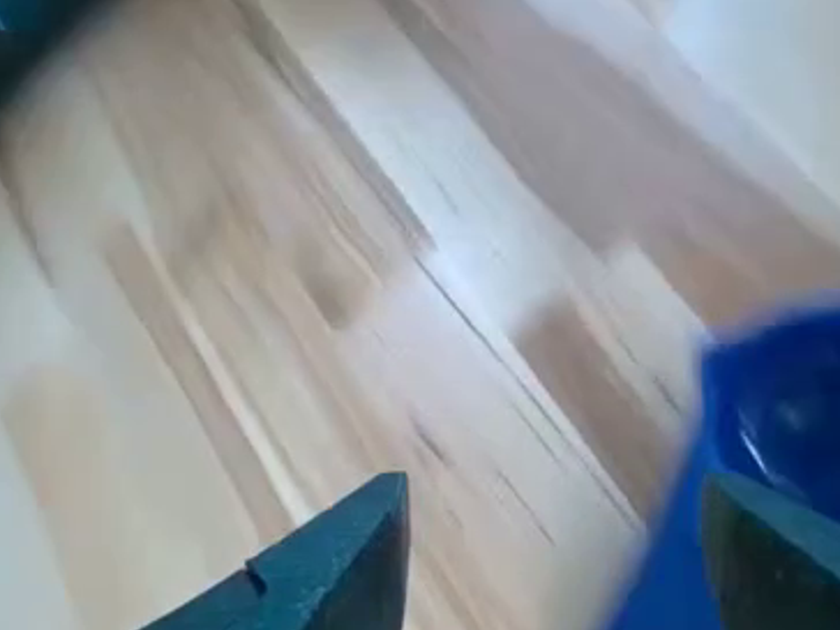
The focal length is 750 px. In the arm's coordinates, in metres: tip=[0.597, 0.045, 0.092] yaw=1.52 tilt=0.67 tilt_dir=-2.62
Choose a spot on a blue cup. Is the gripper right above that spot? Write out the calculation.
Blue cup: at (831, 402)
Where the gripper would land: (659, 508)
Offset right in the image ≈ 0.039 m
Offset up in the image ≈ 0.025 m
Image right, in the arm's axes = (cos(yaw), sin(yaw)) = (cos(1.52), sin(1.52)) = (0.051, 0.999)
Image up, in the arm's axes = (-sin(yaw), cos(yaw)) = (-0.999, 0.051)
Move = offset right · image right + offset up · image up = 0.039 · (0.051, 0.999) + 0.025 · (-0.999, 0.051) = (-0.023, 0.040) m
New position = tip + move = (0.597, 0.045) + (-0.023, 0.040) = (0.574, 0.085) m
Length of the move = √((-0.023)² + 0.040²) = 0.046 m
Lined up (within 0.02 m)? 0.046 ≥ 0.02, so no
